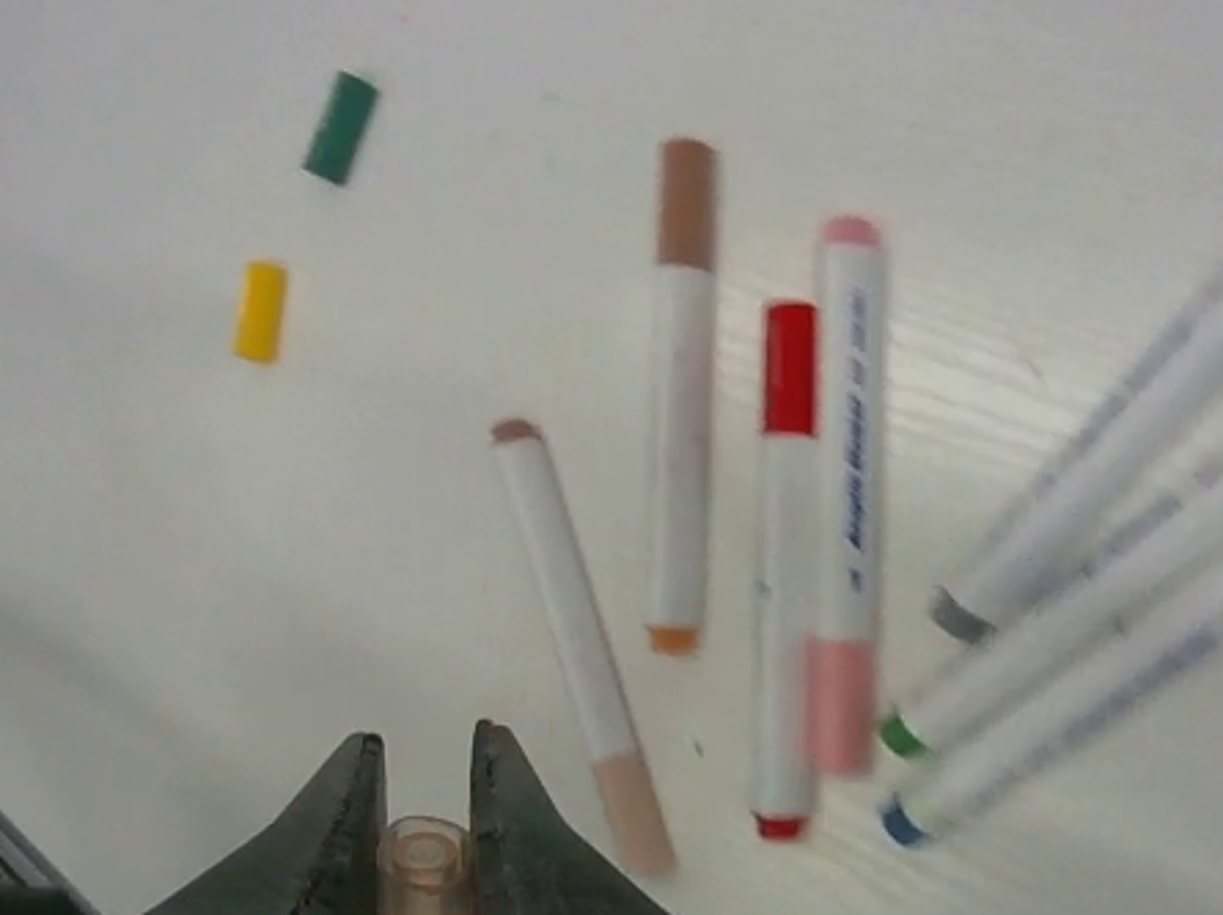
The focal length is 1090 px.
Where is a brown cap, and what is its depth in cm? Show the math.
Pixel: (688, 163)
Edges: (685, 264), (690, 140)
Apparent size = sqrt((690 - 685)^2 + (264 - 140)^2) = 124 px
Physical size ≈ 3.0 cm
Depth = focal length * physical size / apparent size = 1090 * 3.0 / 124 = 26.4 cm
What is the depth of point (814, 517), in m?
0.24
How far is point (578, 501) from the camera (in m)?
0.28
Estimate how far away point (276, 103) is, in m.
0.35
